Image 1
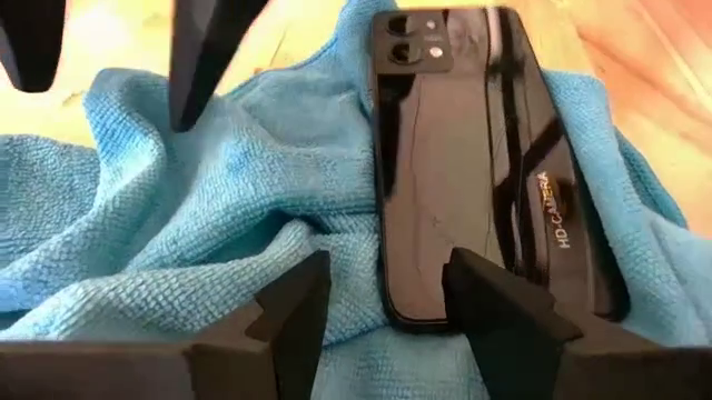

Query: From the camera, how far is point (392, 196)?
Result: approximately 4.9 inches
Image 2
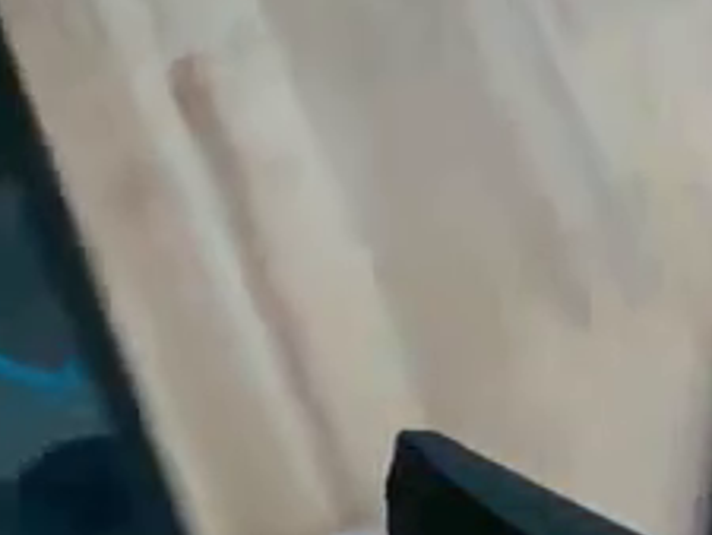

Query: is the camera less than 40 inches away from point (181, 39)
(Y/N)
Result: Y
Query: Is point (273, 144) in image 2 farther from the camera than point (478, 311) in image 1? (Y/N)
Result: Y
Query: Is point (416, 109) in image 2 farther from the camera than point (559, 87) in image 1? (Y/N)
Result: Y
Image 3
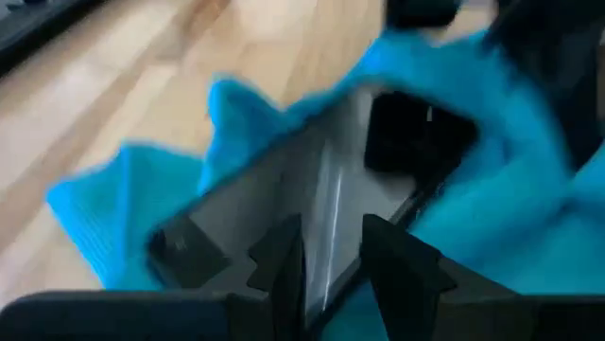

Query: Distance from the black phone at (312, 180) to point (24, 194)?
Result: approximately 6.4 inches
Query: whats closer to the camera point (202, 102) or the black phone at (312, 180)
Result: the black phone at (312, 180)
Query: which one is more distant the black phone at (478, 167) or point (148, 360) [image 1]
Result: the black phone at (478, 167)
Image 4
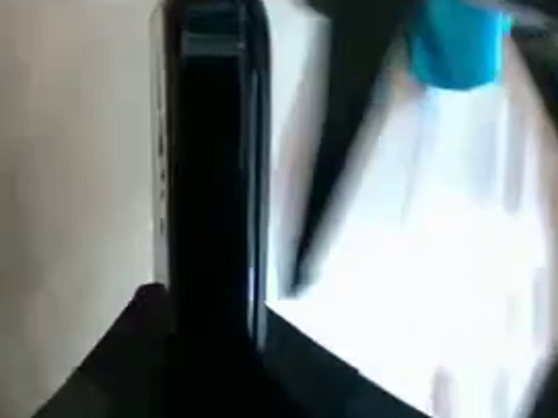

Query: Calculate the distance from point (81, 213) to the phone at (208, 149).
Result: approximately 3.7 inches
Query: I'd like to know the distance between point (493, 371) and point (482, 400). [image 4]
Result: approximately 0.9 inches
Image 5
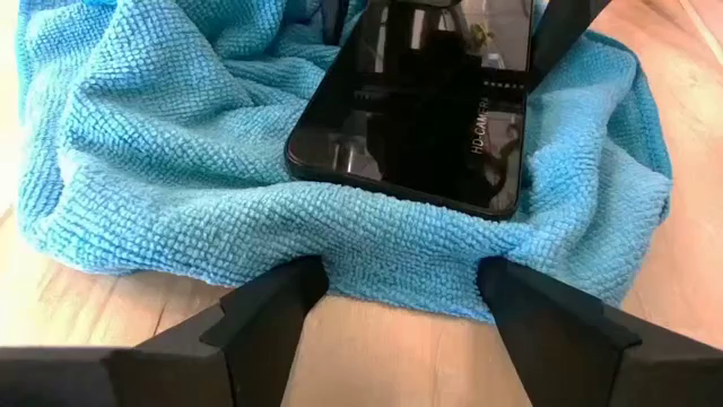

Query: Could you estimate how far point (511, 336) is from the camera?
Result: approximately 3.6 inches
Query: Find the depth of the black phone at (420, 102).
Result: approximately 5.0 inches
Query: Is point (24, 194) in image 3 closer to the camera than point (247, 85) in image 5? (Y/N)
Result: N
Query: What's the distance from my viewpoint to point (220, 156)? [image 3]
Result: approximately 6.3 inches
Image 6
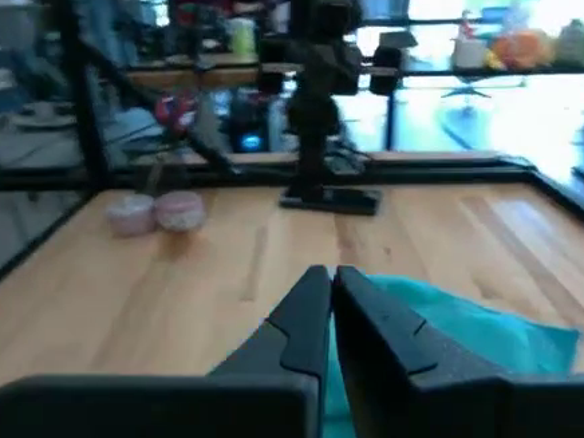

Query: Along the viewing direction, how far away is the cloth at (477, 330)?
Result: approximately 13.4 inches
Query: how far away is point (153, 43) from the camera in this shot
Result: approximately 98.2 inches
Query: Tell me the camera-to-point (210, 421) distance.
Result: approximately 1.4 inches
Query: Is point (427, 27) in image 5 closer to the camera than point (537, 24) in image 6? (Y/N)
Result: Y
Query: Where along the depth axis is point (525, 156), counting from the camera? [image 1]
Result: approximately 5.1 inches
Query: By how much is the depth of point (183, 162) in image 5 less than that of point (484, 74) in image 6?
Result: 78.1 inches
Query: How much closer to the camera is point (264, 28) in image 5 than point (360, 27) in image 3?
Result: 4.5 inches
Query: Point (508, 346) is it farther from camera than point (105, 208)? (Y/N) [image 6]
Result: N
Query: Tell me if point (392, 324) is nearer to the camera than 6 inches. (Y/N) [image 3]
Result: Y
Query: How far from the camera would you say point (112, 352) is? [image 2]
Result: approximately 17.1 inches
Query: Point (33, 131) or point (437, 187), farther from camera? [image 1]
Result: point (33, 131)
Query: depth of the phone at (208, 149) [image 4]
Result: approximately 2.8 inches
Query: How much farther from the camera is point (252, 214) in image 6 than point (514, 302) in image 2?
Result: 9.3 inches
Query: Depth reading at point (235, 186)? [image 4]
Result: approximately 2.9 inches
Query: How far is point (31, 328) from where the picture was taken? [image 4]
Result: approximately 5.5 inches
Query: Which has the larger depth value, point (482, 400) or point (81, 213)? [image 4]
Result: point (482, 400)
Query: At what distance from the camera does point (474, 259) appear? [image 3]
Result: approximately 4.5 inches
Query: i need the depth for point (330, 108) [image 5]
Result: approximately 4.9 inches
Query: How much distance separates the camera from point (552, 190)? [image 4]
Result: approximately 20.6 inches
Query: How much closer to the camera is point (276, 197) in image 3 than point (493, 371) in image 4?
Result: 9.3 inches
